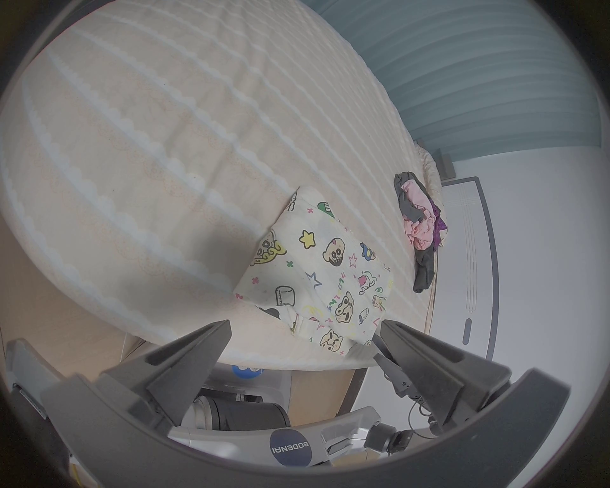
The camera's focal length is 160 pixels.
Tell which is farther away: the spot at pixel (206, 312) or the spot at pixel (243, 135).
The spot at pixel (243, 135).
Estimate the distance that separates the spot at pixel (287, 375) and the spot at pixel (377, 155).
Best guess: 30 inches.
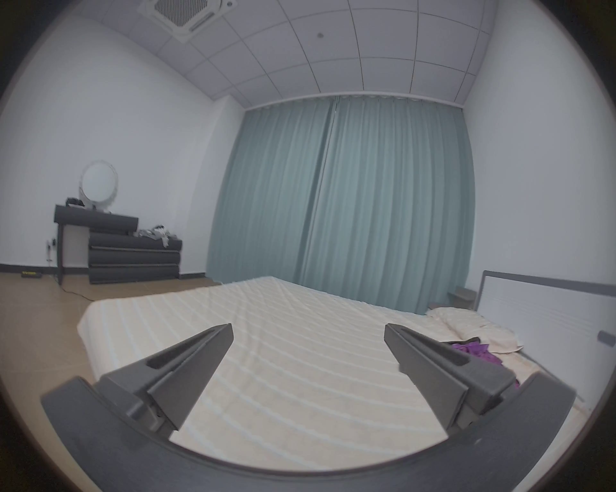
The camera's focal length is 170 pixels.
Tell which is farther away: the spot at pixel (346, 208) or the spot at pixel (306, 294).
The spot at pixel (346, 208).
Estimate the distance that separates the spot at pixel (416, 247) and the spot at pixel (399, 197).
Best guess: 21 inches.
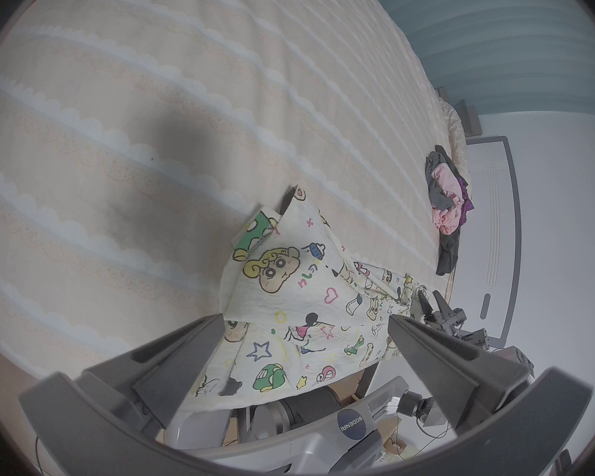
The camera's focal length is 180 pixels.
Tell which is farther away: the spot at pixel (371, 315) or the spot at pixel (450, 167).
The spot at pixel (450, 167).
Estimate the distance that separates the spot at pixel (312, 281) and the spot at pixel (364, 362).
Best guess: 10 inches.
